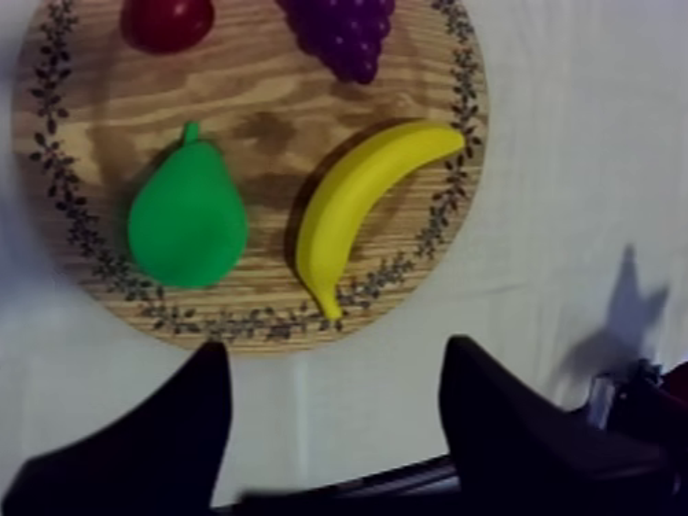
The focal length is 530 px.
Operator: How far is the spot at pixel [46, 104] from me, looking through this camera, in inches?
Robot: Depth: 10.9in.
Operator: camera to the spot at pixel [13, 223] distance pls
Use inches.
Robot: I'd say 11.4in.
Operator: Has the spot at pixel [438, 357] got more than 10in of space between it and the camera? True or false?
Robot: true
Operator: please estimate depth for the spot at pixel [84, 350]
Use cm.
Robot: It's roughly 32.0cm from the lens.
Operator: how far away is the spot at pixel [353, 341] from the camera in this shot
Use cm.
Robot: Its depth is about 39.2cm.
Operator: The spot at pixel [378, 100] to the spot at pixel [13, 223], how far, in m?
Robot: The distance is about 0.260m.
